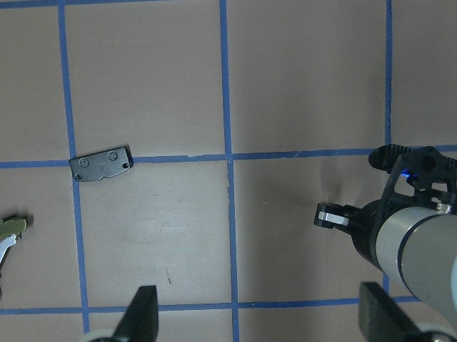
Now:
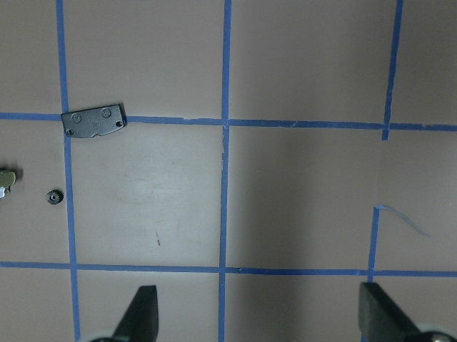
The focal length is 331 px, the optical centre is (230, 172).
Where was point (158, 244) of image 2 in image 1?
[169, 283]
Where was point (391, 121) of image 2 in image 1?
[393, 145]
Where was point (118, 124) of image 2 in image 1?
[124, 165]
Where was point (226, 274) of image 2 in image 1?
[239, 310]
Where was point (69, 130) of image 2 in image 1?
[77, 175]
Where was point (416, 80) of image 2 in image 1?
[413, 104]
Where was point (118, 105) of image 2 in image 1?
[124, 148]
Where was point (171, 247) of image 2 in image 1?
[182, 285]
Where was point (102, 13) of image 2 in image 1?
[105, 62]
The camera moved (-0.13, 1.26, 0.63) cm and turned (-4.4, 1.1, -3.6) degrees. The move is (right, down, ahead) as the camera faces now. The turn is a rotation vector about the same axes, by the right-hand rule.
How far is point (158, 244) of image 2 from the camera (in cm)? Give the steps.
Match in image 1: (169, 283)
Lens distortion: small
With the camera's turn undone = (169, 283) rotated by (4.4, -1.1, 3.6) degrees = (158, 252)
Shift in y = 252 - 244 = 8 px, too small to triangulate
Estimated depth ≈ 53.4 cm
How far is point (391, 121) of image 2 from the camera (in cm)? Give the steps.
Match in image 1: (393, 145)
Lens distortion: small
With the camera's turn undone = (393, 145) rotated by (4.4, -1.1, 3.6) degrees = (389, 130)
Shift in y = 130 - 121 = 9 px, too small to triangulate
Estimated depth ≈ 50.1 cm
